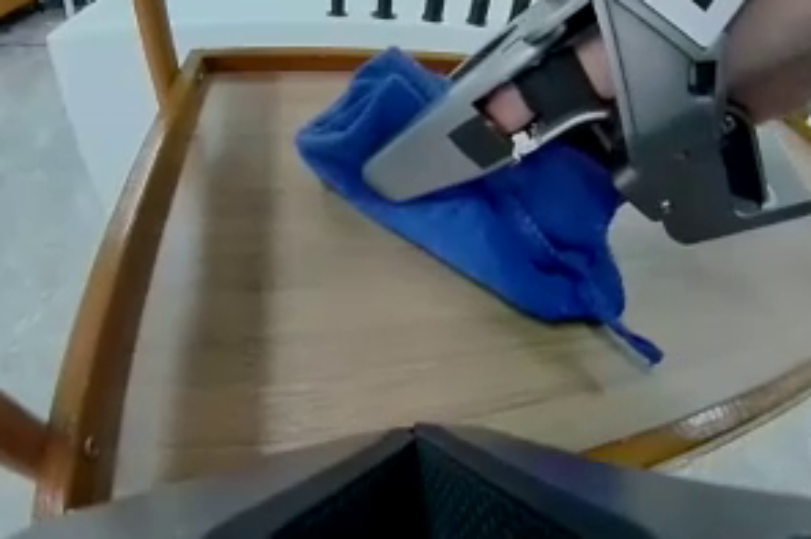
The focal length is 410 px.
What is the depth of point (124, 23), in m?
0.68
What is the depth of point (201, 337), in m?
0.14
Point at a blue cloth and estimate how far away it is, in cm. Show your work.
Location: (527, 233)
Endpoints: (463, 274), (529, 157)
Size in the image = √((529 − 463)² + (274 − 157)²) = 134 px
Actual size ≈ 5.6 cm
Depth = focal length × actual size ÷ size in the image = 410 × 5.6 ÷ 134 = 17.1 cm
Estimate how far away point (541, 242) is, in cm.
16.2
